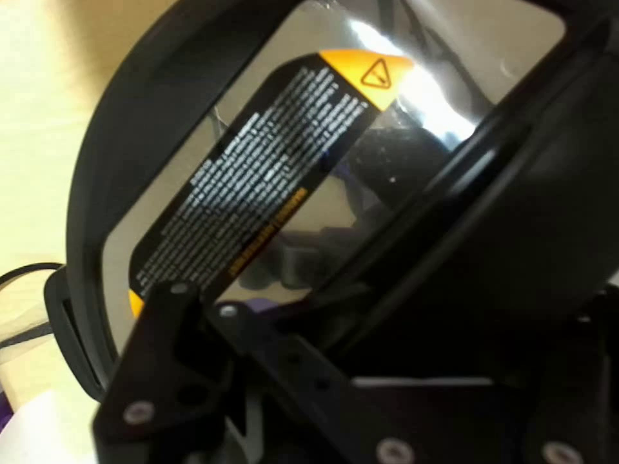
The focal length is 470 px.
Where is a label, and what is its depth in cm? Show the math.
Position in the image: (322, 97)
Opposite edges: (222, 136), (300, 205)
Span in the image = sqrt((300 - 222)**2 + (205 - 136)**2) = 104 px
Physical span ~ 3.5 cm
Depth = focal length * physical span / span in the image = 470 * 3.5 / 104 = 15.8 cm
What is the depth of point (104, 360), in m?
0.199
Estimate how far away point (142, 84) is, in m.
0.170
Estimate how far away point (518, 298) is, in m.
0.106
